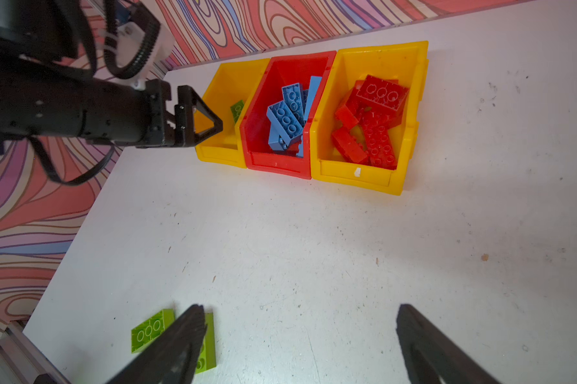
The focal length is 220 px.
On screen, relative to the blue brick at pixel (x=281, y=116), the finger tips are lower.
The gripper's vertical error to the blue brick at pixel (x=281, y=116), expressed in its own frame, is 3.2 centimeters up.
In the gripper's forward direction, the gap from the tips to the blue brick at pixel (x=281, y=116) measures 30.3 centimeters.
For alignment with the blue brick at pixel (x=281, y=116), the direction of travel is left.
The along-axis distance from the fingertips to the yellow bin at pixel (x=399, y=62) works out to 28.1 centimeters.
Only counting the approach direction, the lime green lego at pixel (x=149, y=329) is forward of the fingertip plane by 14.7 centimeters.
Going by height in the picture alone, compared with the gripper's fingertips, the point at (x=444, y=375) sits lower.
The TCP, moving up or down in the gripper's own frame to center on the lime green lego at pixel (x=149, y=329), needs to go 23.5 centimeters down.
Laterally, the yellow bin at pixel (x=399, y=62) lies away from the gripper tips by 14.4 centimeters right.
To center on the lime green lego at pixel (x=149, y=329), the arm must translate left.
